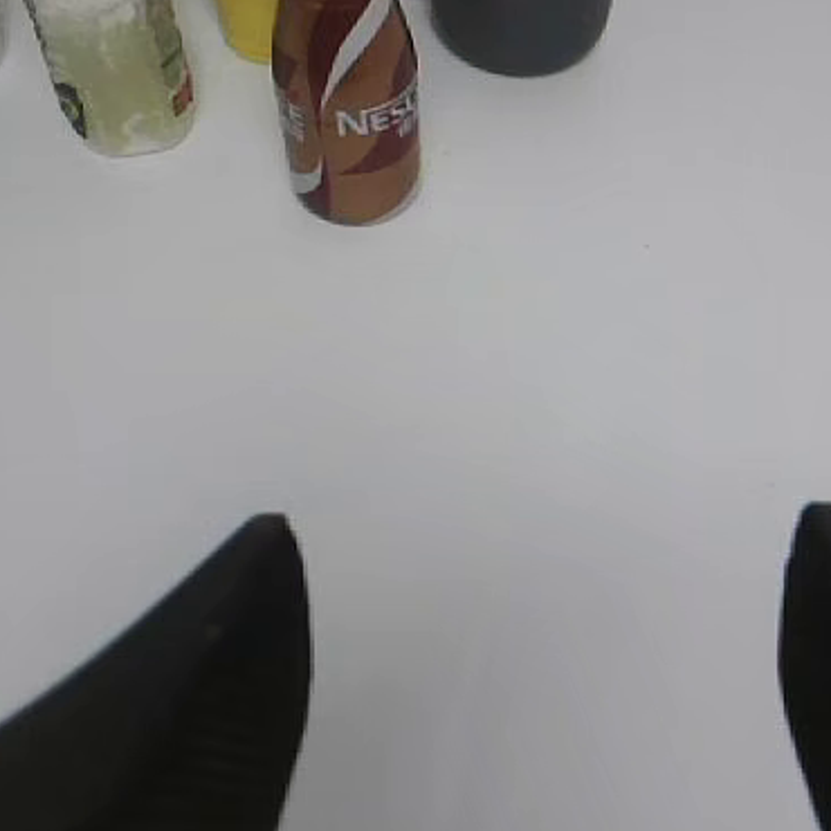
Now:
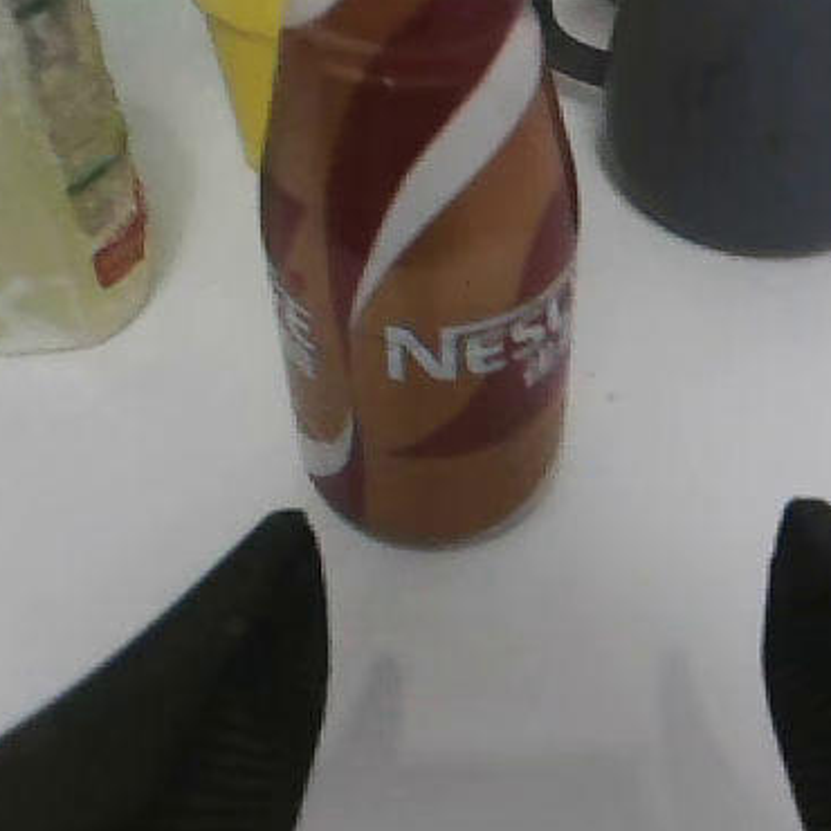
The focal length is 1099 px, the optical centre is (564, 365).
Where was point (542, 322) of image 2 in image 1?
[403, 106]
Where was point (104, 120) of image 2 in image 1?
[172, 28]
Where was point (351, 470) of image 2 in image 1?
[321, 186]
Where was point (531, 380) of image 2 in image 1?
[401, 134]
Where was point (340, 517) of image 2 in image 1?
[315, 215]
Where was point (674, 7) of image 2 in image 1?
out of view
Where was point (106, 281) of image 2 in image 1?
[177, 113]
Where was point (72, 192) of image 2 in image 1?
[163, 66]
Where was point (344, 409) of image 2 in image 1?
[318, 155]
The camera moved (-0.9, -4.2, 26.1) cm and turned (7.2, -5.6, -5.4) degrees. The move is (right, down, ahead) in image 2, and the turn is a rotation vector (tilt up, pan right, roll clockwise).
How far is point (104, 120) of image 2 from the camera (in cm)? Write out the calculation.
Match in image 1: (172, 28)
Lens distortion: small
Corrected for the turn = (172, 28) rotated by (-7.2, 5.6, 5.4) degrees = (324, 153)
Disparity in x = 324 - 104 = 220 px
Pixels from centre = 324 - 564 = -240 px
Depth = (focal length * move right - pixels from centre * move ahead) / disparity = (1099 * (-0.9) - (-240) * 26.1) / 220 = (-989.1 - (-6264)) / 220 = 5274.9 / 220 = 24.0 cm
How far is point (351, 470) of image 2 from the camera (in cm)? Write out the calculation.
Match in image 1: (321, 186)
Lens distortion: small
Corrected for the turn = (321, 186) rotated by (-7.2, 5.6, 5.4) degrees = (445, 311)
Disparity in y = 311 - 470 = -159 px
Pixels from centre = 311 - 365 = -54 px
Depth = (focal length * move down - pixels from centre * move ahead) / disparity = (1099 * (-4.2) - (-54) * 26.1) / (-159) = (-4615.8 - (-1409.4)) / (-159) = -3206.4 / (-159) = 20.2 cm
